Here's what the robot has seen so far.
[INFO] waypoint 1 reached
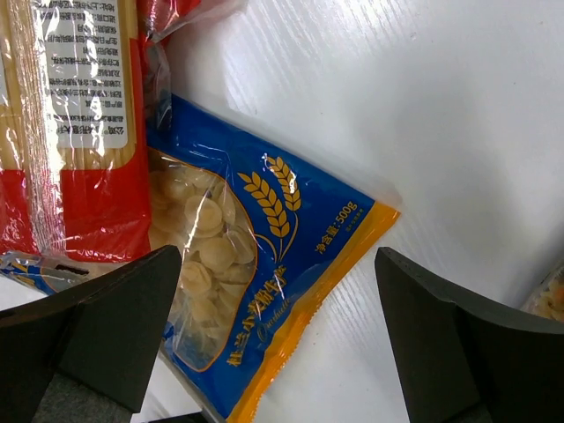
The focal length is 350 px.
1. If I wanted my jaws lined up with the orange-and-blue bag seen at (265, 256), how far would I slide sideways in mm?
left by 8 mm
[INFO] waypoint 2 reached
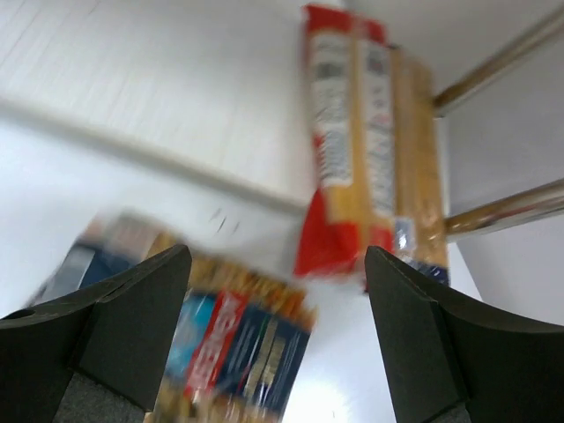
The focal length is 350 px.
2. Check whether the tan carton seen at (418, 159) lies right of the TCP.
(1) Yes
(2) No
1
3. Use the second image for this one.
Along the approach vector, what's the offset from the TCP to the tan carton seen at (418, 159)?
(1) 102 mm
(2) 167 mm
2
